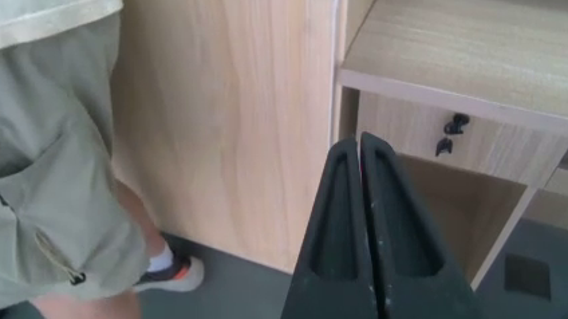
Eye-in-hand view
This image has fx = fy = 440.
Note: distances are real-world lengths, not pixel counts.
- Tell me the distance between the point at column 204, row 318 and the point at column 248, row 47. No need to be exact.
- 28 in.
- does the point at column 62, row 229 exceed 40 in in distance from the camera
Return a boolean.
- False
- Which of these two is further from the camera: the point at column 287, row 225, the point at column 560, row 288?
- The point at column 560, row 288.
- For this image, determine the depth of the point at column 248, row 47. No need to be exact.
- 24 in.
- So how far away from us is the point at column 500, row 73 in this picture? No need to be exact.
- 23 in.
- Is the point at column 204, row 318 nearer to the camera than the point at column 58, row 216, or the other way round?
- The point at column 58, row 216.
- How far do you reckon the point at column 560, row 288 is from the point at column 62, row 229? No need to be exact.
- 45 in.
